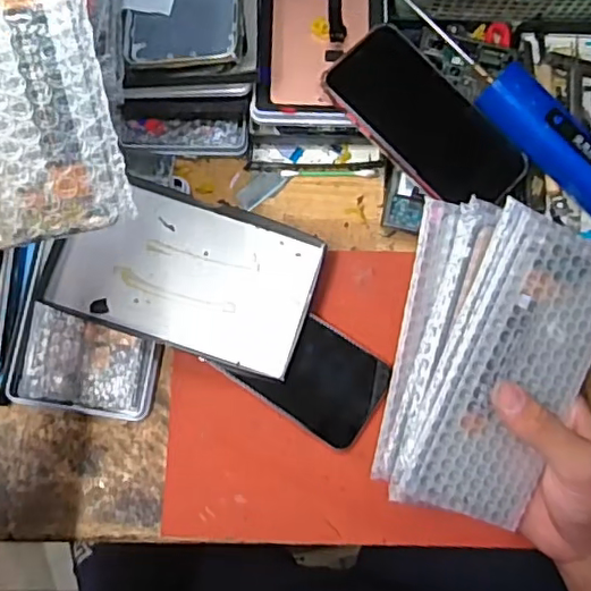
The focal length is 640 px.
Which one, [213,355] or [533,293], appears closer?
[533,293]

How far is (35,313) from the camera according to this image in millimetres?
455

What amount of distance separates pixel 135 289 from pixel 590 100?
1.241 ft

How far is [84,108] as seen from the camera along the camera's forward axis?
12.06 inches

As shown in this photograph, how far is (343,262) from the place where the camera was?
47.8 centimetres

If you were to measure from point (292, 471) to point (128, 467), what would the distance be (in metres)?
0.11

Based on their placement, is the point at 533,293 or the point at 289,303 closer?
the point at 533,293

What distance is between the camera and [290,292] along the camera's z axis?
0.46 meters

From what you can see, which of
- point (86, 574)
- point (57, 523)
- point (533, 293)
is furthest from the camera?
point (86, 574)

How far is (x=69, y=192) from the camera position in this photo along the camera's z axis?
316 millimetres

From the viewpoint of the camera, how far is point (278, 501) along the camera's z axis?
436mm

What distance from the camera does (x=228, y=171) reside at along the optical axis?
50.6 centimetres

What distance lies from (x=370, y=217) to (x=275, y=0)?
177mm

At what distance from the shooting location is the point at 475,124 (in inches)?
18.36

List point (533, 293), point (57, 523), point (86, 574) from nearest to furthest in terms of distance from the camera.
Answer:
1. point (533, 293)
2. point (57, 523)
3. point (86, 574)

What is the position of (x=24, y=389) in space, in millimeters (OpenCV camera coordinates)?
(-190, 66, 450)

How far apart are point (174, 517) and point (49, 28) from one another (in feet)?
1.02

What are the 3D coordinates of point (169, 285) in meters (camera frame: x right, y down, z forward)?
(-0.089, -0.007, 0.456)

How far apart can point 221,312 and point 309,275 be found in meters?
0.07

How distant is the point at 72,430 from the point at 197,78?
26.0 cm

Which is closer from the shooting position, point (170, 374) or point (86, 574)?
point (170, 374)

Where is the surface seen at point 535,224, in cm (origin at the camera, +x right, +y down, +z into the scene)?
(13.5, -4.0, 36.2)

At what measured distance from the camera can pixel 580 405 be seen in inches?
15.37
